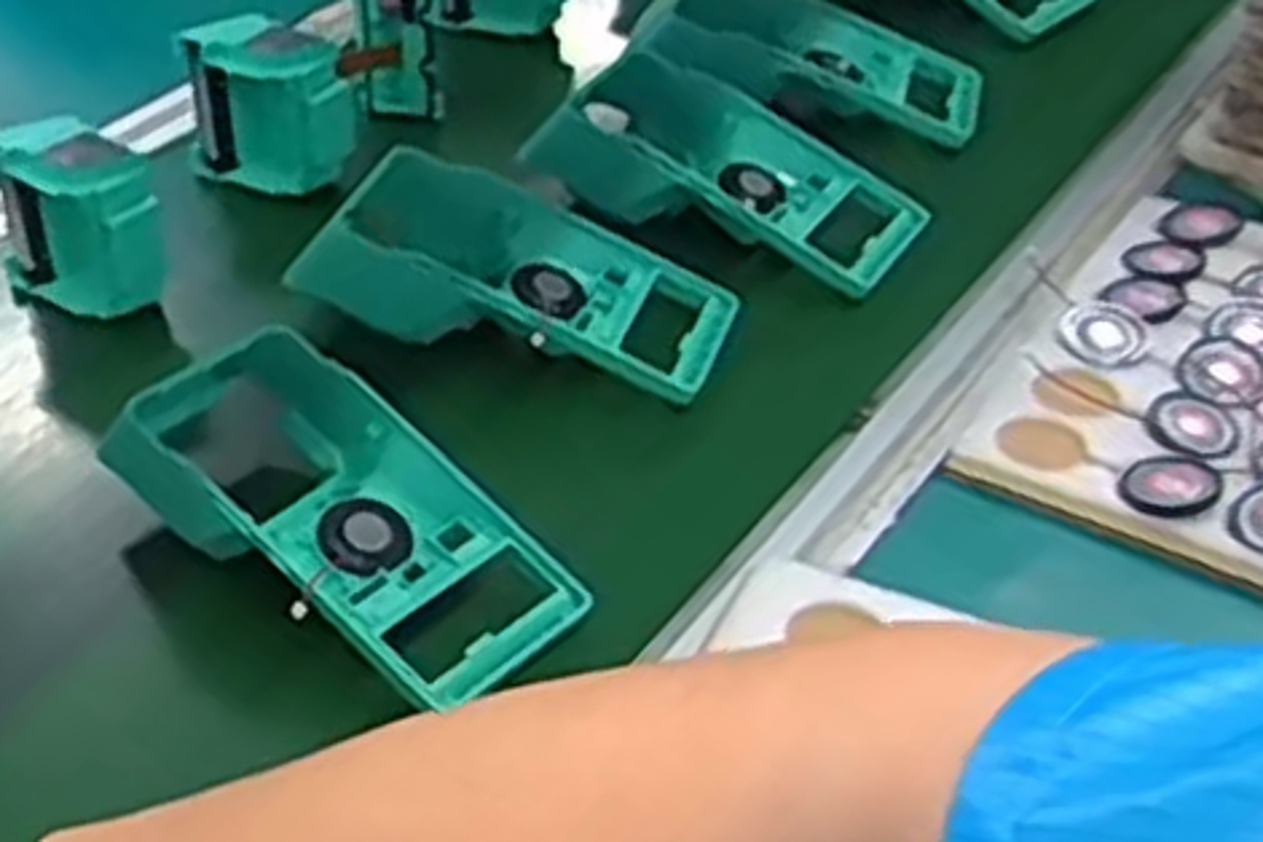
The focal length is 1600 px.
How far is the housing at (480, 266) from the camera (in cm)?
70.6
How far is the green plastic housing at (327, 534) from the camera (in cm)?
59.2
